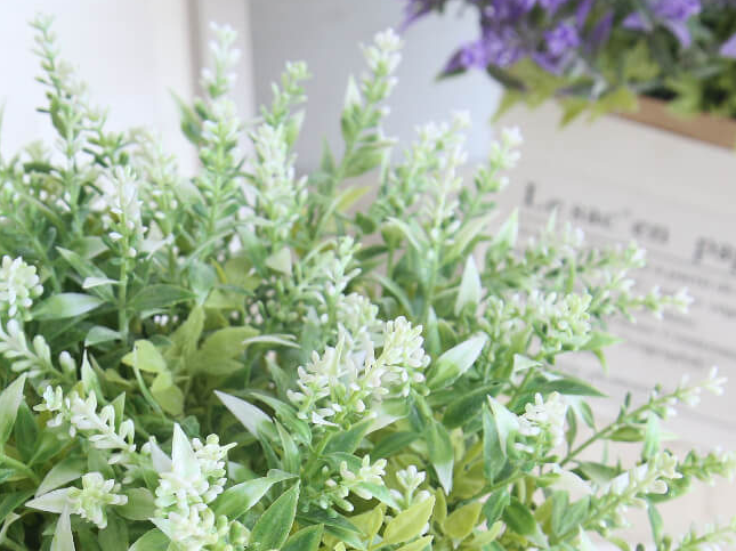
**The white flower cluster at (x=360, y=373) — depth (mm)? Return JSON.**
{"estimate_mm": 356}

